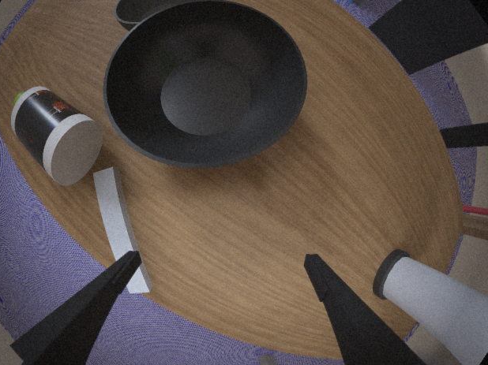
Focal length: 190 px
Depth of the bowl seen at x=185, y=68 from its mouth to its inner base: 6 centimeters
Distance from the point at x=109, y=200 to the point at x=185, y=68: 15 centimeters
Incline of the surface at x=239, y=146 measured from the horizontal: 58 deg
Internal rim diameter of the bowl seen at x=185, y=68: 15 centimeters
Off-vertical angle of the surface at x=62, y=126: 57 deg
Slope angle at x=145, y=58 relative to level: 58 deg
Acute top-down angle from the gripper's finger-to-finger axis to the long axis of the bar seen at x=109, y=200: 79 deg
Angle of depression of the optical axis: 80 deg
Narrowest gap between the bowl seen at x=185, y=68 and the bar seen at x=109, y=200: 5 centimeters
